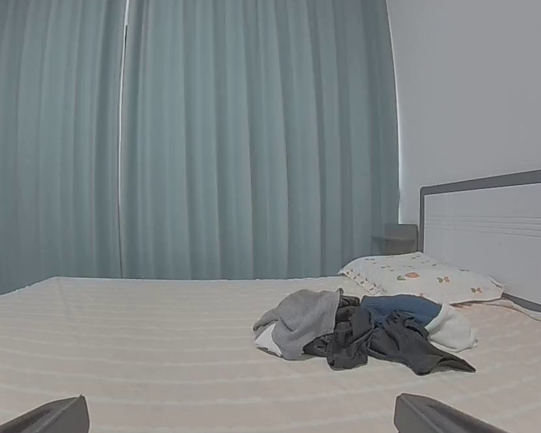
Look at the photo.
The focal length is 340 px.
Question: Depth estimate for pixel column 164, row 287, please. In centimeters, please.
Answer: 142.2cm.

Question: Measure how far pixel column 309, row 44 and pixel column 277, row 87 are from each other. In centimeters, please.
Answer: 36.4cm.

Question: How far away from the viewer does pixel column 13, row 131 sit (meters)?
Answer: 1.794m.

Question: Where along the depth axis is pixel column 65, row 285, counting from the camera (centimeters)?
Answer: 135.9cm.

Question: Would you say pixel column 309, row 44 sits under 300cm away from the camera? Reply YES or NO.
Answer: YES.

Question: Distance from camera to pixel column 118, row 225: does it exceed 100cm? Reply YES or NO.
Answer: YES.

